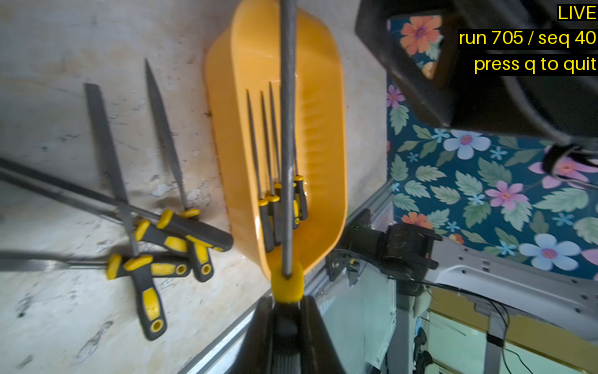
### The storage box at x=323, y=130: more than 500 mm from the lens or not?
no

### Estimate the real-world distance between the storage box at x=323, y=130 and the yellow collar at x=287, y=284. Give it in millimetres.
roughly 235 mm

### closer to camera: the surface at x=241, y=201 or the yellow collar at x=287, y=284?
the yellow collar at x=287, y=284

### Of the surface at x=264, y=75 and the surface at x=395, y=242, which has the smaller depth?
the surface at x=264, y=75

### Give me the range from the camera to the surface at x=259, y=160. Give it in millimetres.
roughly 252 mm

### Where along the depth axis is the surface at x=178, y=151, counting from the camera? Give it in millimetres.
roughly 186 mm

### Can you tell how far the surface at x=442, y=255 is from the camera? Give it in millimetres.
roughly 318 mm

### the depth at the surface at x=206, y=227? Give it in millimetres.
roughly 173 mm

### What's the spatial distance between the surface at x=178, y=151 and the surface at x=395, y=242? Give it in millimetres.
roughly 358 mm

